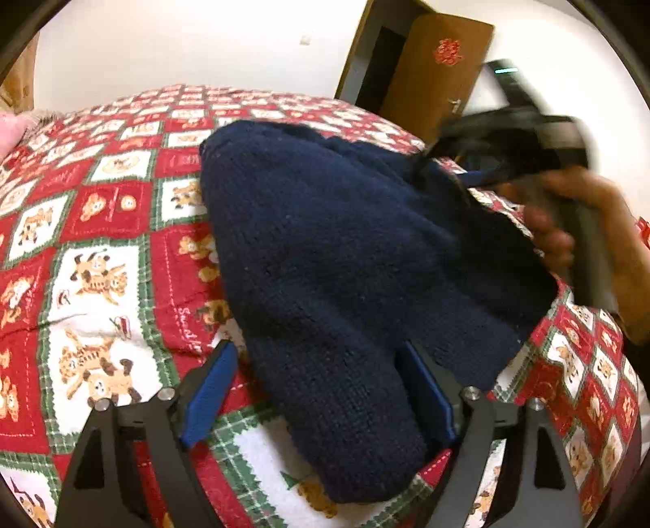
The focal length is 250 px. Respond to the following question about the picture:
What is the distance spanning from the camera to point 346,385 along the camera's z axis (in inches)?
3.37

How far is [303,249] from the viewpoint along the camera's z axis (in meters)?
0.112

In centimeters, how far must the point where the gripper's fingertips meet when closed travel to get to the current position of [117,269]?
14.7

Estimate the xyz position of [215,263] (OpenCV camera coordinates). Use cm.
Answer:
(-7.2, -1.0, 16.5)

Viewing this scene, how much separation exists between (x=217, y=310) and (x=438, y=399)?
12.5 centimetres

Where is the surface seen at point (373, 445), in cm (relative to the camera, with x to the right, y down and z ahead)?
(2.0, 5.9, 7.1)

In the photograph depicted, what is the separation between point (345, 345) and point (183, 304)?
101mm

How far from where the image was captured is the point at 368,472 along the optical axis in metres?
0.067

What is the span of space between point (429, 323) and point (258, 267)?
0.091 meters

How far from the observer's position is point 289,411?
87mm

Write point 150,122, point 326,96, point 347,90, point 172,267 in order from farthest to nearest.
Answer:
point 347,90 → point 326,96 → point 150,122 → point 172,267

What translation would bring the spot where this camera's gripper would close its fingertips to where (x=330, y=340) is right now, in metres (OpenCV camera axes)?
(0.005, -0.010, -0.035)

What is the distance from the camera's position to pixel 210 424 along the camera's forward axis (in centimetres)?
7.3

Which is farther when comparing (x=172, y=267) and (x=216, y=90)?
(x=216, y=90)

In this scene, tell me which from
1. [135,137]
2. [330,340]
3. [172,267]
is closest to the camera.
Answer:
[330,340]

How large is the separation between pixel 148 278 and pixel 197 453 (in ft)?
0.375

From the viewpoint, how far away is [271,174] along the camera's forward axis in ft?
0.472

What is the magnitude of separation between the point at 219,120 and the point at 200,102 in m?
0.256

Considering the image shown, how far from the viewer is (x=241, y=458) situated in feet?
0.286

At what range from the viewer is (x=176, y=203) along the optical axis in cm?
20.0

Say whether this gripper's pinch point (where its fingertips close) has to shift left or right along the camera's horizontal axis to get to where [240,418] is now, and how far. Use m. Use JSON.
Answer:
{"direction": "left", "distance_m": 0.037}

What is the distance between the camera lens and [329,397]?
84mm

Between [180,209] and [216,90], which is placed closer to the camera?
[180,209]

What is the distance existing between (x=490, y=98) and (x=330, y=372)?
2.589 metres

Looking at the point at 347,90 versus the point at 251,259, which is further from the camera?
the point at 347,90

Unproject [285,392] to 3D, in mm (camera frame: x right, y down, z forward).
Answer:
(-12, 45, 89)

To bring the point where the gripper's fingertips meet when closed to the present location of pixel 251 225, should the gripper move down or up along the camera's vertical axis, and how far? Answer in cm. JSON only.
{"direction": "up", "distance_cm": 6.2}
